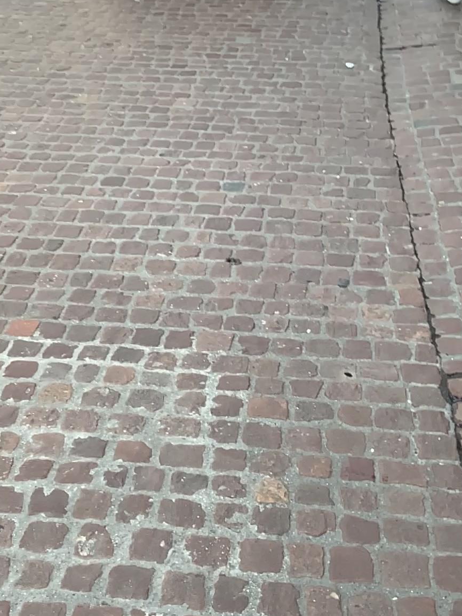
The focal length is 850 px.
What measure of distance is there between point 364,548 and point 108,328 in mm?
1121

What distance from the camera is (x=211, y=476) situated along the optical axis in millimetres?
2077

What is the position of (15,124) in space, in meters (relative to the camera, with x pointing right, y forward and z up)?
(-1.06, 4.14, 0.90)

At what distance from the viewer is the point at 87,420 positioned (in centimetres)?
226

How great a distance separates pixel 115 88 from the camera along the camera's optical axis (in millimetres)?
4583

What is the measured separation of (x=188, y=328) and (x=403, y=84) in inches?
101

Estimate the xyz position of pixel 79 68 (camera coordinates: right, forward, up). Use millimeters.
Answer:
(-870, 4885, 1379)

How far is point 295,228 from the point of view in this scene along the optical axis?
127 inches

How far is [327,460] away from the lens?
2.13 metres

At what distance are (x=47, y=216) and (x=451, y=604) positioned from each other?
7.10 ft

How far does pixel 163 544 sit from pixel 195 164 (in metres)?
2.17

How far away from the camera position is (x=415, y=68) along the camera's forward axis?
4837 mm

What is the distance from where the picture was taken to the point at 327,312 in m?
2.72

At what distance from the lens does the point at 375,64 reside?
490 cm

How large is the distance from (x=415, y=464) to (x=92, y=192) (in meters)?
1.92

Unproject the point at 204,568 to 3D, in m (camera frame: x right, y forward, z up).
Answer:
(-0.06, 1.83, -0.56)

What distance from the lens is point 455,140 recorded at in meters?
3.93
